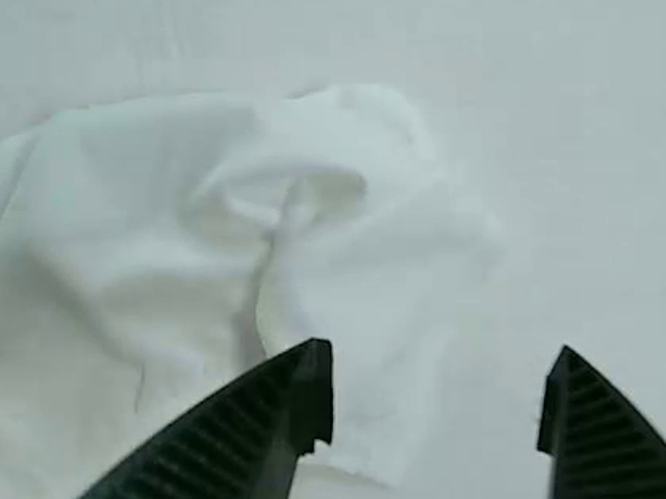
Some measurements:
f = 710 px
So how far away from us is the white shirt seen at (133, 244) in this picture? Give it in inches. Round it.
11 in or so.
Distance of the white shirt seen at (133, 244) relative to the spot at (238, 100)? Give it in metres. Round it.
~0.07 m
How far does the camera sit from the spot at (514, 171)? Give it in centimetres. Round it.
About 29 cm.
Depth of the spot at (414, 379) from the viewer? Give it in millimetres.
276 mm.
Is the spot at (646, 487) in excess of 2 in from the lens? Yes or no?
Yes
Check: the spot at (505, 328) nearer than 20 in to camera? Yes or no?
Yes
